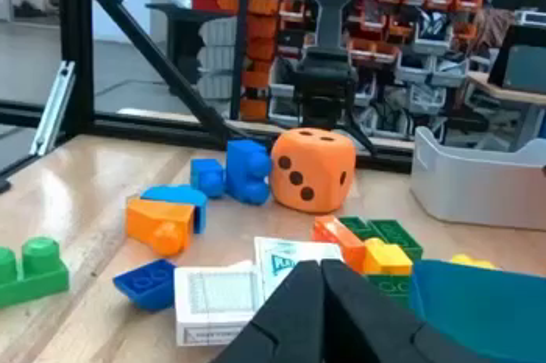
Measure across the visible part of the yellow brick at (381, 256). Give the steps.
True span ≈ 3.7 cm
Opposite edges: (366, 255), (409, 259)
Span in the image = √((409 - 366)² + (259 - 255)²) = 43 px
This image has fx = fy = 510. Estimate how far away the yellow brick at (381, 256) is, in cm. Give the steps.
Depth = focal length × true span / span in the image = 510 × 3.7 / 43 = 43.9 cm
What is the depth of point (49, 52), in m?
5.16
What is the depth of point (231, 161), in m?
0.58
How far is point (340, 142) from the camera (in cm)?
57.1
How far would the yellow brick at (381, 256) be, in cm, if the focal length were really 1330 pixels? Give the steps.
Depth = focal length × true span / span in the image = 1330 × 3.7 / 43 = 114.4 cm
